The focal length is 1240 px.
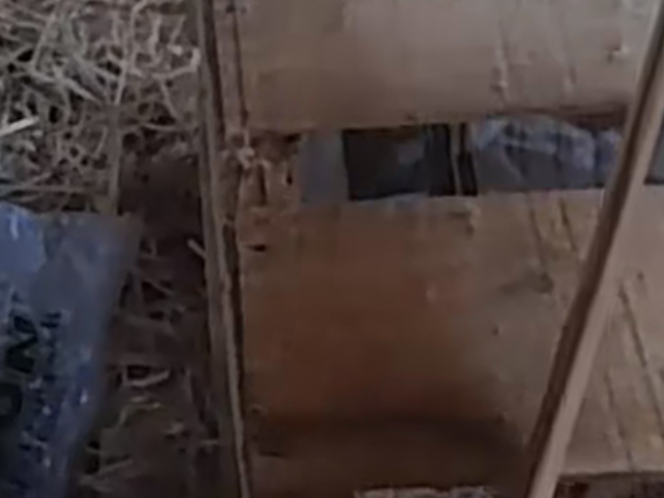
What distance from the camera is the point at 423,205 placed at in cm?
39.3

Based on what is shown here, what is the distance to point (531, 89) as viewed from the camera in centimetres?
41.6

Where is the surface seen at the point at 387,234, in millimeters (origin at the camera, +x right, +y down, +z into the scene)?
(16, -4, 386)

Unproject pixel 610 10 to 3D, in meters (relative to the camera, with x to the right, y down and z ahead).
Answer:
(0.090, -0.079, 0.433)

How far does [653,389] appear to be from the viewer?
36.6 centimetres

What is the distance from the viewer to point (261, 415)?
34.9cm

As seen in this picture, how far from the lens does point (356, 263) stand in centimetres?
38.0

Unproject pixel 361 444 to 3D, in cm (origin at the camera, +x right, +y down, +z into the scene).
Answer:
(0.7, 5.4, 35.1)

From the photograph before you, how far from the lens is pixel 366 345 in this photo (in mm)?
363

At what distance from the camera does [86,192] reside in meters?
0.797

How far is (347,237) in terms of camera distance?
38.4 centimetres

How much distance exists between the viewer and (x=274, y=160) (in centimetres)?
40.6
